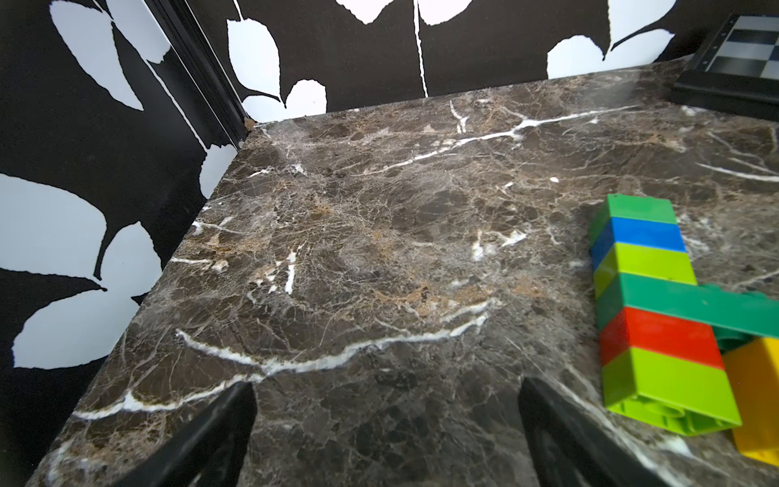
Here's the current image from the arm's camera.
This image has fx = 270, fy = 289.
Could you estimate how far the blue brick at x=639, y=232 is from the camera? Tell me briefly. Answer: I'd estimate 0.154 meters.
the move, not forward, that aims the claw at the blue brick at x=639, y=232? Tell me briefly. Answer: Slide 0.145 meters to the right and 0.020 meters up.
